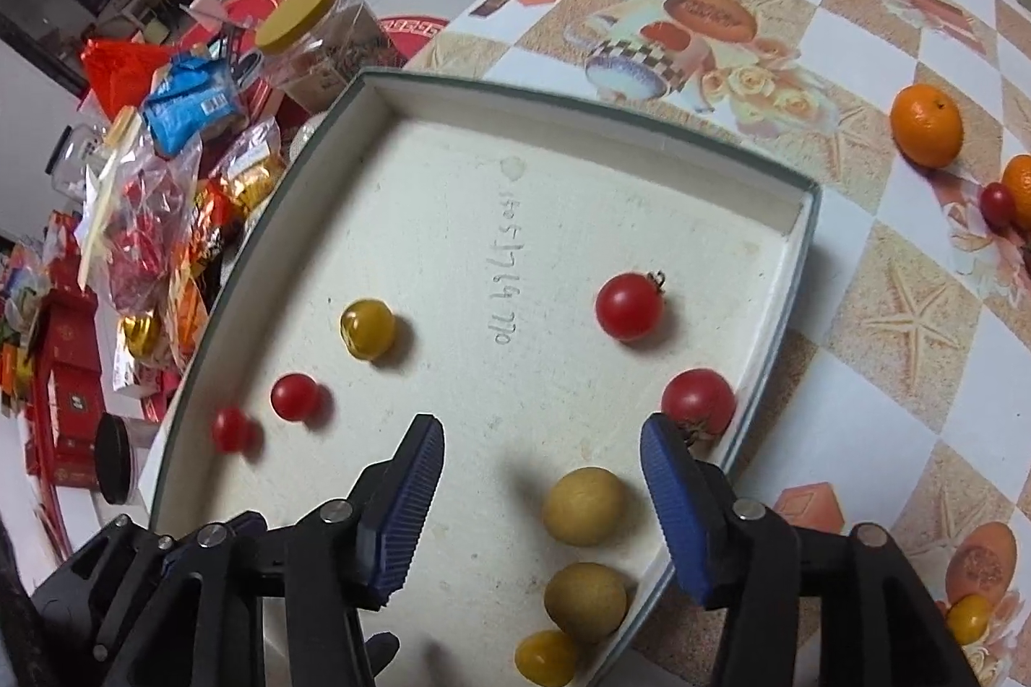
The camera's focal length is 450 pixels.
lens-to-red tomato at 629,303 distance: 14 centimetres
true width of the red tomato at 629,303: 2 centimetres
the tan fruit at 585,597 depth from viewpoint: 11 centimetres
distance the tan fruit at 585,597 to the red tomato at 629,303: 9 centimetres
